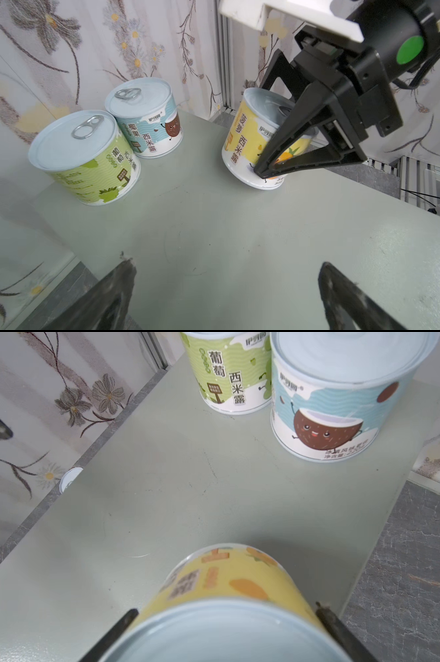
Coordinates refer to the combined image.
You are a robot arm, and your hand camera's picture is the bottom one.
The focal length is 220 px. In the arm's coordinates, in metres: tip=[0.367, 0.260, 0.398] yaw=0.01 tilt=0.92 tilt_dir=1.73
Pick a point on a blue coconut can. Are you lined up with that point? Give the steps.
Blue coconut can: pixel (331, 390)
Spot straight below the gripper: (238, 619)
Offset right in the image ≈ 0.054 m
Offset up in the image ≈ 0.088 m
Image right, in the arm's axes = (cos(yaw), sin(yaw)) = (cos(0.01), sin(0.01)) = (1.000, 0.010)
Image up, in the arm's axes = (-sin(yaw), cos(yaw)) = (-0.010, 1.000)
Move = offset right × image right + offset up × image up = 0.054 × (1.000, 0.010) + 0.088 × (-0.010, 1.000) = (0.053, 0.089) m
Target = tip + move = (0.367, 0.260) + (0.053, 0.089) = (0.420, 0.349) m
Length of the move = √(0.053² + 0.089²) = 0.104 m
Lined up (within 0.02 m)? 0.104 ≥ 0.02, so no
